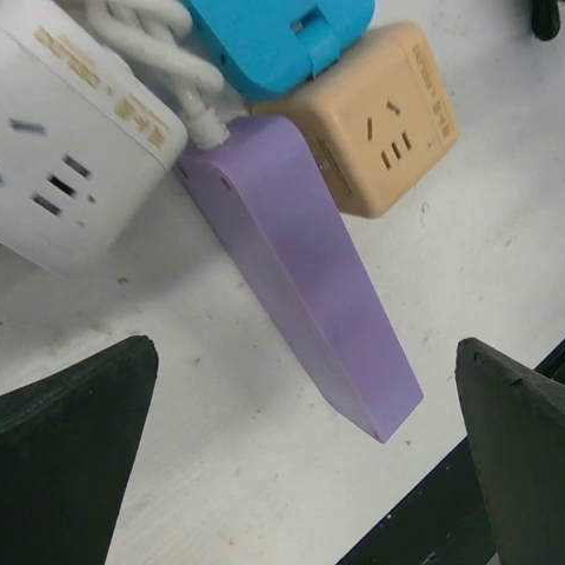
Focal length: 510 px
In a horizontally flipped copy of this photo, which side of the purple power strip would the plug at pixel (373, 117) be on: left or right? left
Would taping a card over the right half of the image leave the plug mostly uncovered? no
